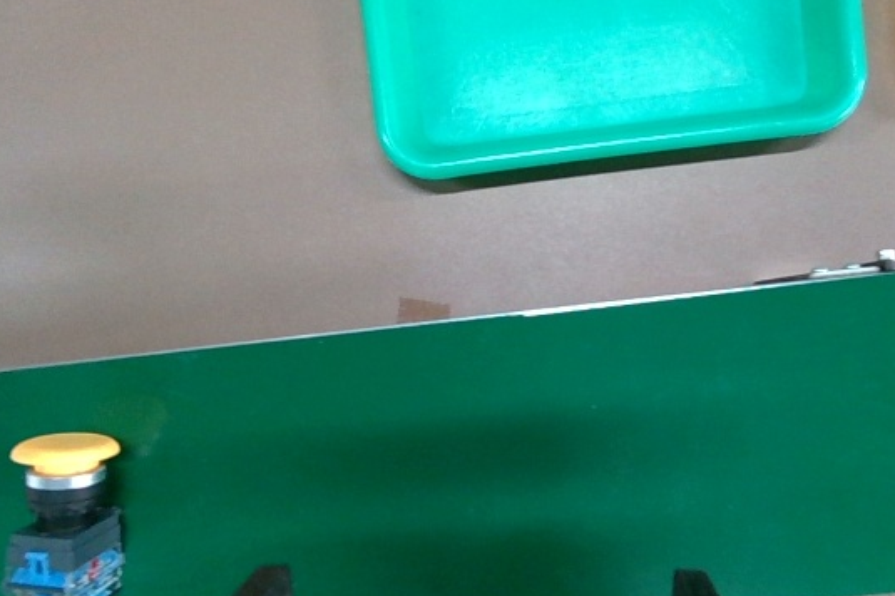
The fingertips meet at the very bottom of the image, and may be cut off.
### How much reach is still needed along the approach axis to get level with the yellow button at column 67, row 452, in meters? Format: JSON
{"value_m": 0.127}

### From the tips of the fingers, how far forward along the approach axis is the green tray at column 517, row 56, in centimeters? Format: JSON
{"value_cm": 21.3}

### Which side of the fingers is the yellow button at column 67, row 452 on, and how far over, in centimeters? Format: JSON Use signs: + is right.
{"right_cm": -19.7}

